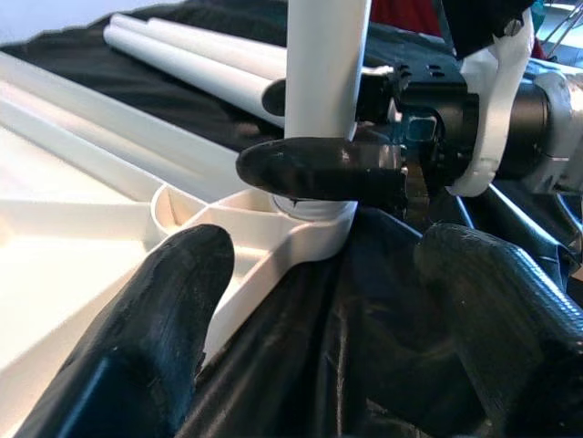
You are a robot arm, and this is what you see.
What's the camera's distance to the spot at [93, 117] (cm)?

28.9

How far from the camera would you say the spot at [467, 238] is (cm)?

8.3

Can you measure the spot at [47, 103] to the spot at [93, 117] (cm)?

5.7

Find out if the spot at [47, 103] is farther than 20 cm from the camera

yes

